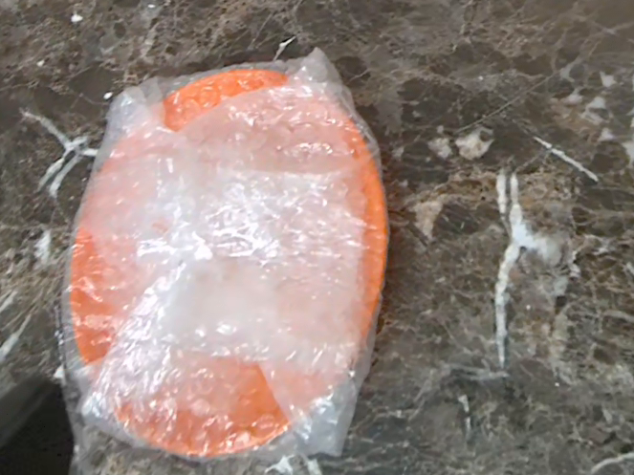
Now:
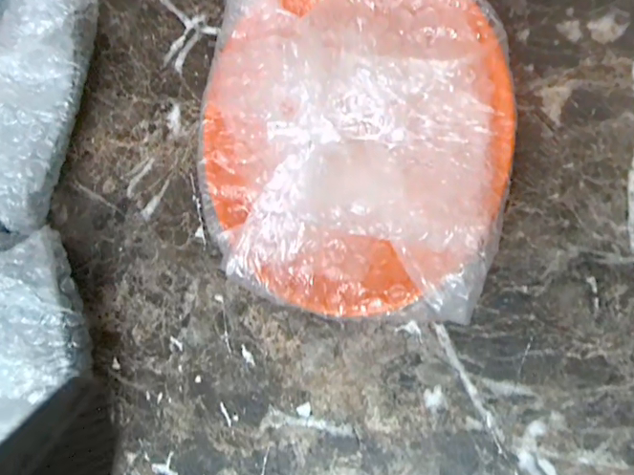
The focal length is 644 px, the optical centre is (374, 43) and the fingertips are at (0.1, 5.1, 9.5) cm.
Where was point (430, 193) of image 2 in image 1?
[301, 310]
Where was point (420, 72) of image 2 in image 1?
[294, 186]
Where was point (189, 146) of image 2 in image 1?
[57, 275]
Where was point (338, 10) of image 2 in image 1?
[217, 126]
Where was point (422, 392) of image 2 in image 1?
out of view
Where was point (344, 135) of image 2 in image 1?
[216, 252]
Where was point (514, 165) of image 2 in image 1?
[387, 281]
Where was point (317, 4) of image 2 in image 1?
[198, 121]
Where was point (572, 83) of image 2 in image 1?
[443, 198]
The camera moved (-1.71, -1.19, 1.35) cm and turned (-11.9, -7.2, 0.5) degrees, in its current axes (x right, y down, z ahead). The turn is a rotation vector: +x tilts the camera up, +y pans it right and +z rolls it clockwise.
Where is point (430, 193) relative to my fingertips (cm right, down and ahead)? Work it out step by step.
Match in image 1: (301, 310)
Lens distortion: small
With the camera's turn undone = (301, 310) rotated by (11.9, 7.2, -0.5) degrees = (386, 163)
Disparity in x = 386 - 430 = -44 px
Pixels from centre = 386 - 374 = 12 px
Depth = (focal length × move right - pixels from centre × move ahead) / disparity = (644 × (-1.71) - 12 × 1.35) / (-44) = (-1101.24 - 16.2) / (-44) = -1117.44 / (-44) = 25.4 cm
Right of the camera ≈ 2.2 cm
Down from the camera ≈ 5.6 cm
From the fingertips = (right, down, depth) - fingertips = (2.2, 5.6, 25.4) - (0.1, 5.1, 9.5) = (2.1, 0.5, 15.9) cm
Between the fingers? no
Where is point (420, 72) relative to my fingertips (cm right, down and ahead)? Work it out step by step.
Match in image 1: (294, 186)
Lens distortion: small
With the camera's turn undone = (294, 186) rotated by (11.9, 7.2, -0.5) degrees = (377, 50)
Disparity in x = 377 - 420 = -43 px
Pixels from centre = 377 - 374 = 3 px
Depth = (focal length × move right - pixels from centre × move ahead) / disparity = (644 × (-1.71) - 3 × 1.35) / (-43) = (-1101.24 - 4.05) / (-43) = -1105.29 / (-43) = 25.7 cm
Right of the camera = (x - centre x) × depth / focal length = (420 - 374) × 25.7 / 644 = 1.8 cm
Down from the camera = (y - centre y) × depth / focal length = (72 - 43) × 25.7 / 644 = 1.2 cm
From the fingertips = (right, down, depth) - fingertips = (1.8, 1.2, 25.7) - (0.1, 5.1, 9.5) = (1.7, -3.9, 16.2) cm
Between the fingers? no
